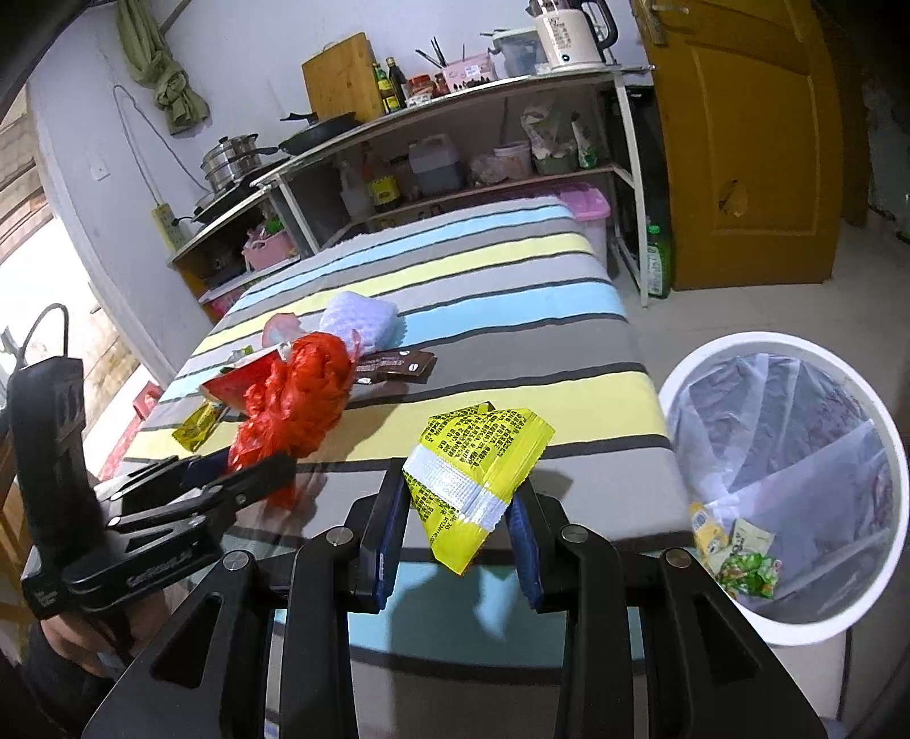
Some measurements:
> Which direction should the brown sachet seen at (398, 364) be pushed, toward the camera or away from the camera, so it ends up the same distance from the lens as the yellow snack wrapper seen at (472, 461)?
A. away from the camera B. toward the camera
B. toward the camera
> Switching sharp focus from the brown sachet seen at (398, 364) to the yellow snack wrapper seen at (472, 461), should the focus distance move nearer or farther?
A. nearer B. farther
A. nearer
